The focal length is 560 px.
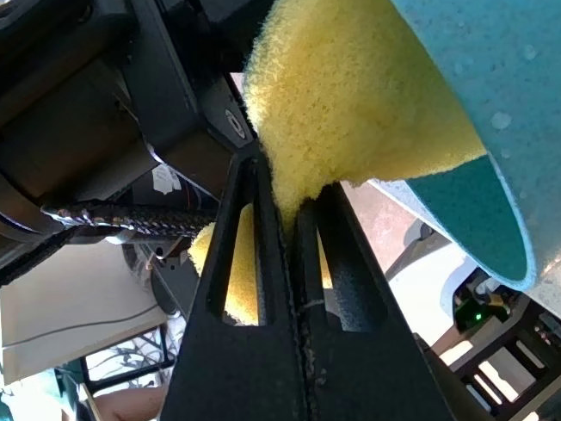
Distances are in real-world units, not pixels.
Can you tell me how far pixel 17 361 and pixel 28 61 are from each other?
63.82 inches

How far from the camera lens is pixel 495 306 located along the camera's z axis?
1013 mm

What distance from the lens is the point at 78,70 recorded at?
14.0cm

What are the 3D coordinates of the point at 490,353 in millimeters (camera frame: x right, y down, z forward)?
(340, 232, 955)

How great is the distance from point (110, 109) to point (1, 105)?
0.092 feet

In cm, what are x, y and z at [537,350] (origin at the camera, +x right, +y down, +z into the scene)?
(41.2, 22.5, 94.8)

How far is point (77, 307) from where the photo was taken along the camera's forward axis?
1637mm

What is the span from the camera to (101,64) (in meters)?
0.140

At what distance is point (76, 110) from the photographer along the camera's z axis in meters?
0.145

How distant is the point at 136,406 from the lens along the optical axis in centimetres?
201.8

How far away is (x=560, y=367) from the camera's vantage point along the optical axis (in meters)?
0.924

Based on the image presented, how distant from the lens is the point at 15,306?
1520 millimetres
